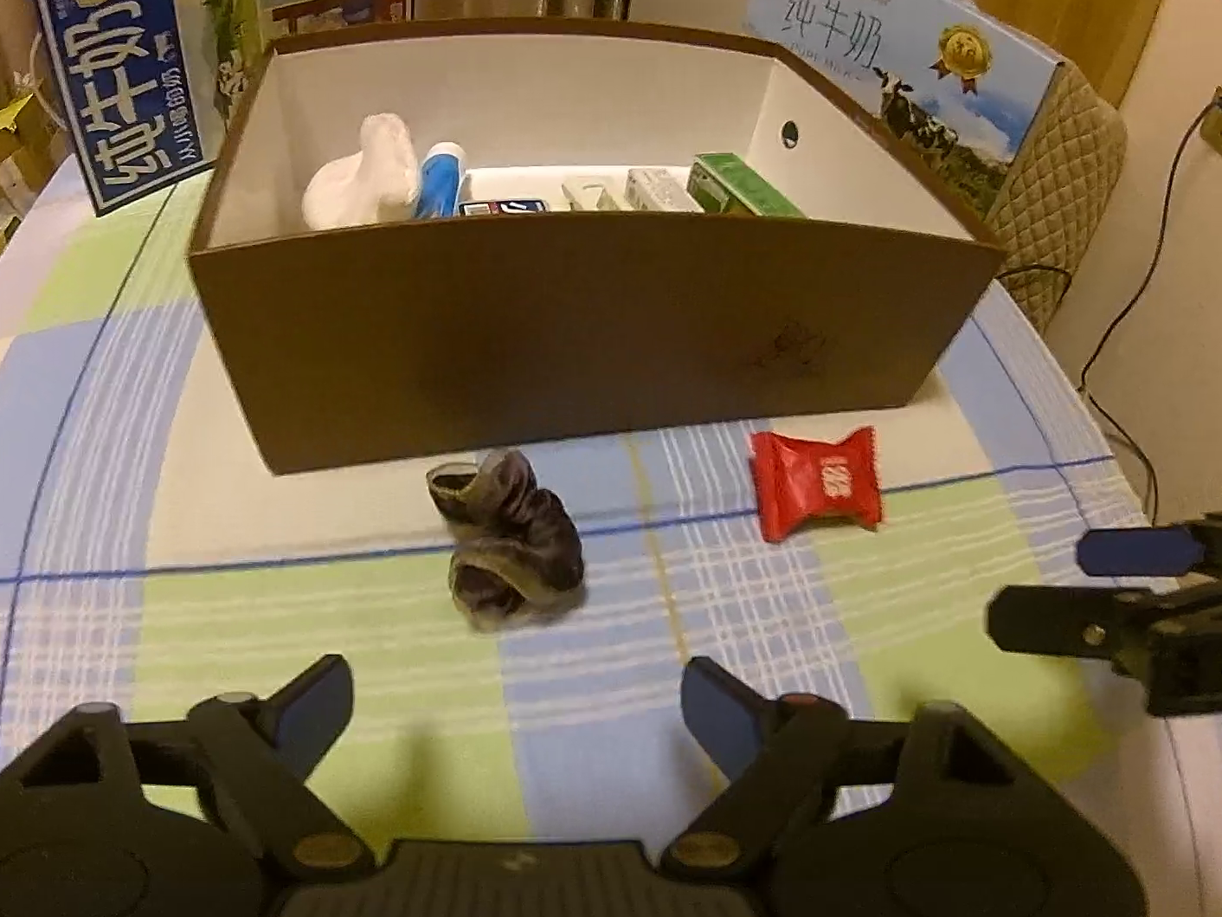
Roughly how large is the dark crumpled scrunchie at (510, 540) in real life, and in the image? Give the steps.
Real size ≈ 6.7 cm
Edge pixels: (491, 452), (527, 623)
Size in pixels = sqrt((527 - 491)^2 + (623 - 452)^2) = 175 px
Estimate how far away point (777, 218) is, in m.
0.195
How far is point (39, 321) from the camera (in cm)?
31.3
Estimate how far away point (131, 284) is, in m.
0.331
